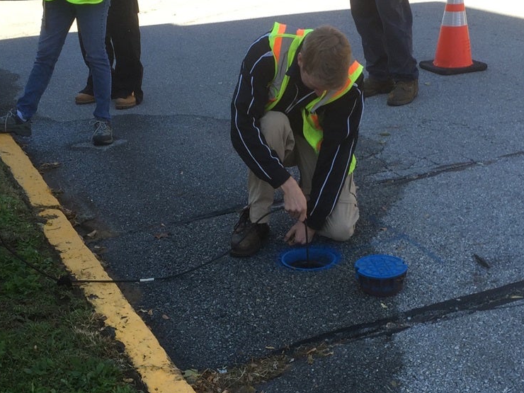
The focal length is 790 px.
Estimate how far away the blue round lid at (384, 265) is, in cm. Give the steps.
Endpoints: (354, 266), (407, 266)
Real span ≈ 22.5 cm
Apparent span = 407 − 354 = 53 px
Distance from the camera = focal length × real span ÷ apparent span = 790 × 22.5 ÷ 53 = 335.4 cm
